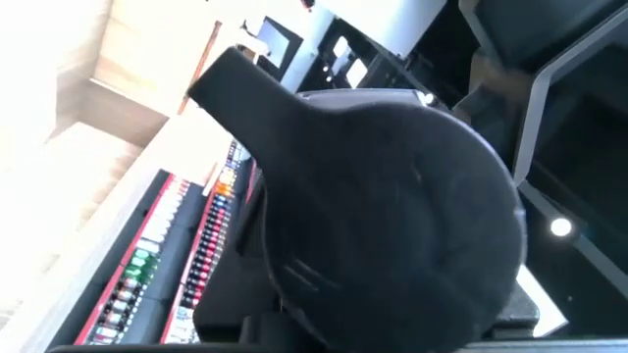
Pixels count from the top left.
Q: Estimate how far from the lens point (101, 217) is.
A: 55.3 centimetres
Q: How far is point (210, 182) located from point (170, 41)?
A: 45.4 centimetres
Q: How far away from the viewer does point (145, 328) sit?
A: 65.4 centimetres
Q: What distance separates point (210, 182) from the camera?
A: 109.9 centimetres
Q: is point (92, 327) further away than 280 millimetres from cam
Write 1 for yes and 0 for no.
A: 1
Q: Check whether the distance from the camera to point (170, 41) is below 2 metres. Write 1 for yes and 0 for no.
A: 1
